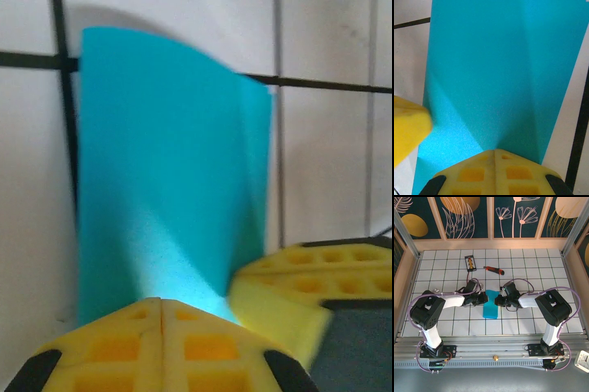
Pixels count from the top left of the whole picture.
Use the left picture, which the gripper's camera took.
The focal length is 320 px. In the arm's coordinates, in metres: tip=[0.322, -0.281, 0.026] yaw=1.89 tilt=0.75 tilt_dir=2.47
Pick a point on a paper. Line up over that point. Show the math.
Paper: pixel (162, 163)
Going straight down, the gripper lands at: (129, 300)
Error right in the image ≈ 0.013 m
Error up in the image ≈ 0.044 m
Image right, in the arm's axes = (cos(yaw), sin(yaw)) = (cos(1.89), sin(1.89)) = (-0.314, 0.949)
Image up, in the arm's axes = (-sin(yaw), cos(yaw)) = (-0.949, -0.314)
Move = error right · image right + error up · image up = 0.013 · (-0.314, 0.949) + 0.044 · (-0.949, -0.314) = (-0.046, -0.001) m
Target = tip + move = (0.322, -0.281) + (-0.046, -0.001) = (0.276, -0.282) m
Distance to move = √((-0.046)² + (-0.001)²) = 0.046 m
Lined up before the move (within 0.02 m)? 0.046 ≥ 0.02, so no
